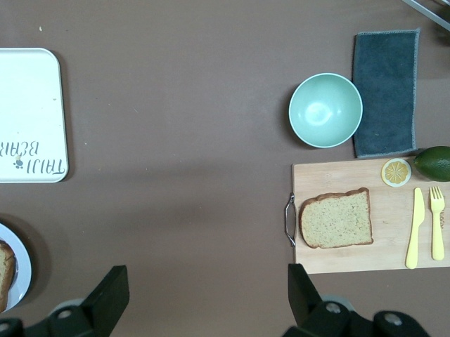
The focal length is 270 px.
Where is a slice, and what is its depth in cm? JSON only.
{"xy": [335, 219], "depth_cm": 54.7}
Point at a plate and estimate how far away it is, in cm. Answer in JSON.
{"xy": [33, 149], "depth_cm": 55.6}
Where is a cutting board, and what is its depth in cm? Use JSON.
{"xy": [314, 179], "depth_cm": 54.8}
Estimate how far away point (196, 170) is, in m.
0.558
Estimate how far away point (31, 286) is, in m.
0.600
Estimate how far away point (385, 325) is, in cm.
9.2
